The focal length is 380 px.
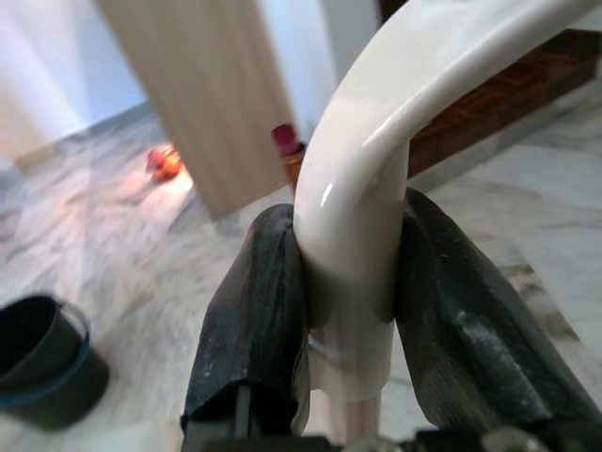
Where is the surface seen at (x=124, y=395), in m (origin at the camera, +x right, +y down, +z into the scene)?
(-0.481, 0.478, 1.027)

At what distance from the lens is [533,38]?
0.085m

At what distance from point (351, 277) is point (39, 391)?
42.83 inches

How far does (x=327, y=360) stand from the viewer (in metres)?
0.091

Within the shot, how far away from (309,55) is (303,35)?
0.052 meters

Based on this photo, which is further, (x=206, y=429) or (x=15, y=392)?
(x=15, y=392)

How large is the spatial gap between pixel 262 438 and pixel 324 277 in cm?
6.5

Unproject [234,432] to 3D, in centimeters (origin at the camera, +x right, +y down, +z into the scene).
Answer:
(-1.6, 5.1, 9.0)

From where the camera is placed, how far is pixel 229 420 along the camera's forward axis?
0.094 m

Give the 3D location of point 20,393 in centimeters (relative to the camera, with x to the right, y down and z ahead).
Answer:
(-63.7, 39.3, 86.1)

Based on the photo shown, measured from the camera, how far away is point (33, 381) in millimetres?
870

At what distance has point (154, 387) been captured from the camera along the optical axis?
1020 millimetres

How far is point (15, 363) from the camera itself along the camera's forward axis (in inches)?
40.41

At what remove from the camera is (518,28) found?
83 mm

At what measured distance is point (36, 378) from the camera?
87.2 centimetres

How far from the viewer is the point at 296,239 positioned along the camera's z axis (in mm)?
74

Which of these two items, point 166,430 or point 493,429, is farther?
point 166,430

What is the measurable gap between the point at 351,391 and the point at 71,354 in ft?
3.508

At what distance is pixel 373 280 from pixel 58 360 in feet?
3.536
